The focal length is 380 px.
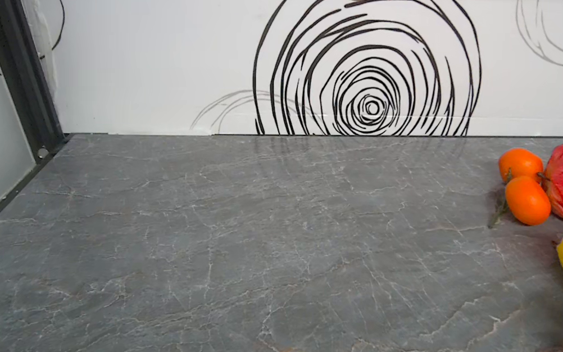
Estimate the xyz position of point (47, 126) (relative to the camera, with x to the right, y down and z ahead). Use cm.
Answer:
(-29.7, -6.0, 50.6)

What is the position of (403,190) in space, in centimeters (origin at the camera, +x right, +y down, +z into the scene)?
(13.0, 1.4, 38.9)

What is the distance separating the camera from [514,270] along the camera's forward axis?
300 millimetres

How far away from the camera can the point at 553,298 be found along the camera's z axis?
0.28m

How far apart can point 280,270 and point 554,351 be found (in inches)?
7.74

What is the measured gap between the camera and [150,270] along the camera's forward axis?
309 mm

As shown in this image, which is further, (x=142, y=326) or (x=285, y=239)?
(x=285, y=239)

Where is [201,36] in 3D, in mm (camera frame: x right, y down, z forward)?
(-100, -168, 486)

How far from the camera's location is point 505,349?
246mm

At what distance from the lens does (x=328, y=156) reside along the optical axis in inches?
17.55

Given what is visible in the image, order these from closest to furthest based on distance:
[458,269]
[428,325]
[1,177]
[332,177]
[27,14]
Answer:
[428,325] → [458,269] → [332,177] → [1,177] → [27,14]

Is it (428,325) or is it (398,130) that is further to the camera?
(398,130)

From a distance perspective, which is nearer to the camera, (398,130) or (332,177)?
(332,177)

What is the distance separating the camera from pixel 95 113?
531 millimetres

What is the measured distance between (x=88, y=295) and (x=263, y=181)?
0.604 ft

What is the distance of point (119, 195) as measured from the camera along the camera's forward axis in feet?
1.28

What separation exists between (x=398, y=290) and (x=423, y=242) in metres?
0.06

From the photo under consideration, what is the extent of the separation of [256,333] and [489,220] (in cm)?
24.1

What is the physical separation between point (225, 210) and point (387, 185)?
171 mm

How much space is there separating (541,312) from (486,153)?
0.755 ft

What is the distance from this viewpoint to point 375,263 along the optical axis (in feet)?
1.02

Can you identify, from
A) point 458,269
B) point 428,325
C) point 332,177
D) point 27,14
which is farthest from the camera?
point 27,14

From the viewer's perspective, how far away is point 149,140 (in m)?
0.48
